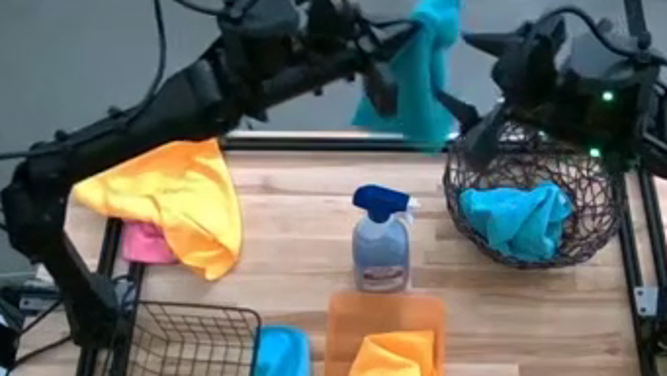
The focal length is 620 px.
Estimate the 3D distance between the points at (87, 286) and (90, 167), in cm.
26.5
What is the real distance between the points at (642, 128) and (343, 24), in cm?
30.4
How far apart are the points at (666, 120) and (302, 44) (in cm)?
37.2
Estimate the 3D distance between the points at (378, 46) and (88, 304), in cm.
55.5
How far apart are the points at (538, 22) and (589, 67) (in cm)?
13.1
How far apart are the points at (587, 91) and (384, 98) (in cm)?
20.3
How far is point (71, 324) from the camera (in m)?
0.95
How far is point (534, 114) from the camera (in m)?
0.61
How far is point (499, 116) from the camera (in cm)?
65.2
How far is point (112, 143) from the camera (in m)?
0.64
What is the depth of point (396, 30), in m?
0.70
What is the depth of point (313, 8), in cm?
64.7
